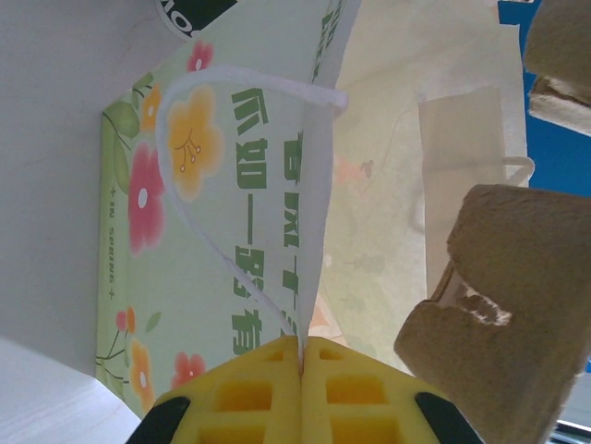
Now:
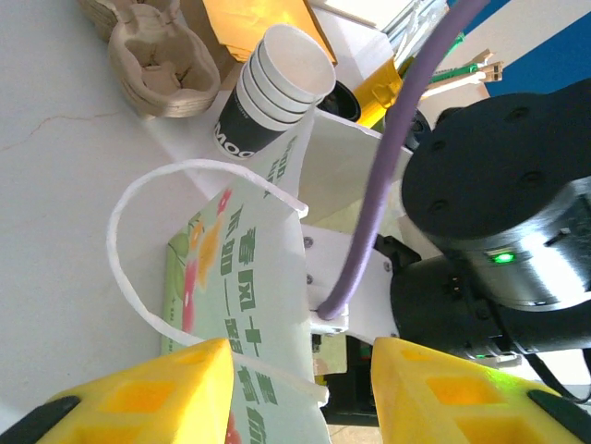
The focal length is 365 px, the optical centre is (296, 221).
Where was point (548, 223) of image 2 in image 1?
out of view
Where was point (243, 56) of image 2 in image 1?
out of view
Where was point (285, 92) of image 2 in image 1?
out of view
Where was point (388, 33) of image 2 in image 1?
out of view
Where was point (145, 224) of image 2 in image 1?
[39, 115]
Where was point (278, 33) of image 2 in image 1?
out of view
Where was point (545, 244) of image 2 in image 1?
out of view
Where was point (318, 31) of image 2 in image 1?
out of view
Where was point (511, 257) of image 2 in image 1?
out of view
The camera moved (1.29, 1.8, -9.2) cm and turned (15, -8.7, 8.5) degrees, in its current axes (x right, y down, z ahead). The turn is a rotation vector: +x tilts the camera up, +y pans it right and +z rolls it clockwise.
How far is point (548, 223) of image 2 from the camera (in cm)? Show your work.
In image 1: out of view, so can't triangulate
Estimated depth ~ 10.3 cm
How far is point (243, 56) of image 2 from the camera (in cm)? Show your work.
In image 1: out of view, so can't triangulate
Estimated depth ~ 46.4 cm
